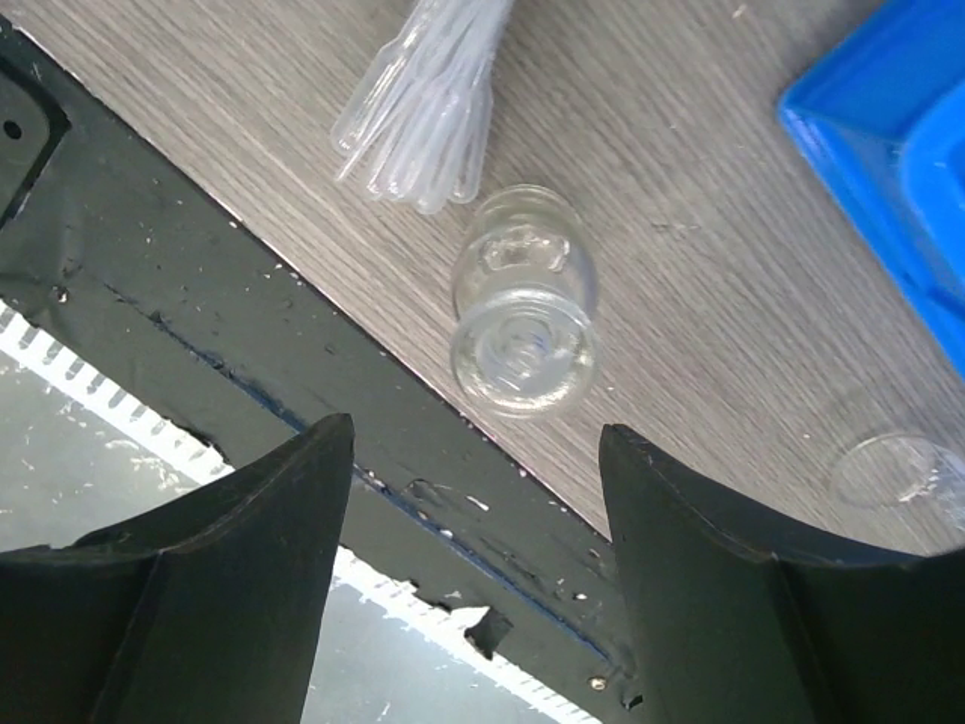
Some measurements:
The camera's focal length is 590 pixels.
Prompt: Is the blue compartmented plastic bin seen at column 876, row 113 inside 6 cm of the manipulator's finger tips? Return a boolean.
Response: False

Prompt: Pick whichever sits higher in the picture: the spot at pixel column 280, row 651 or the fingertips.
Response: The fingertips

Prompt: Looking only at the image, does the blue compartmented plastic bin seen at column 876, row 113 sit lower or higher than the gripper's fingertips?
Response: Higher

